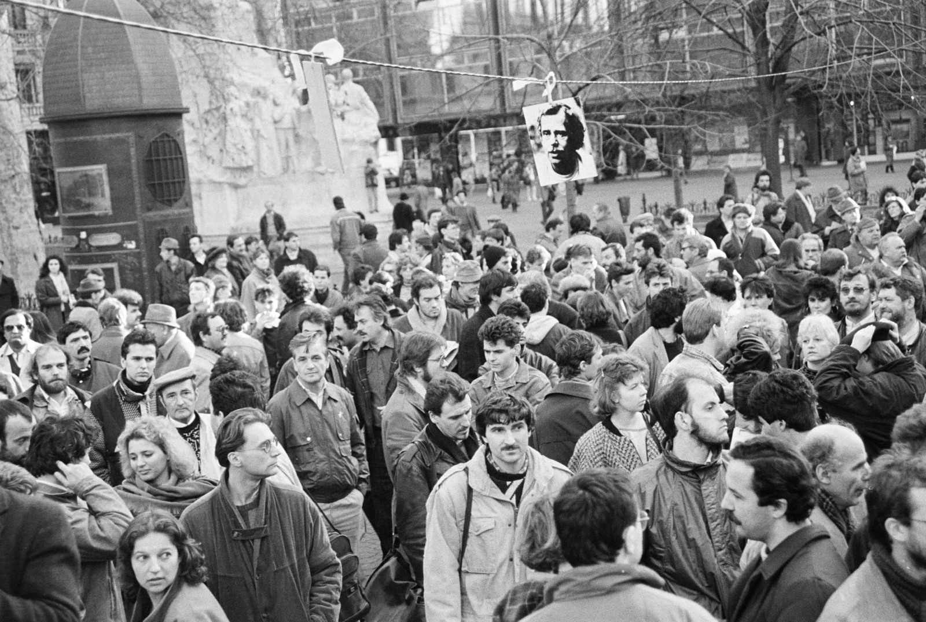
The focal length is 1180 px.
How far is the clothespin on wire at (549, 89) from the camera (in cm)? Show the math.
Opposite edges: (554, 72), (547, 103)
True span ≈ 27.5 cm
Span in pixels = √((554 − 547)² + (103 − 72)²) = 32 px
Depth = focal length × true span ÷ span in pixels = 1180 × 27.5 ÷ 32 = 1014.1 cm
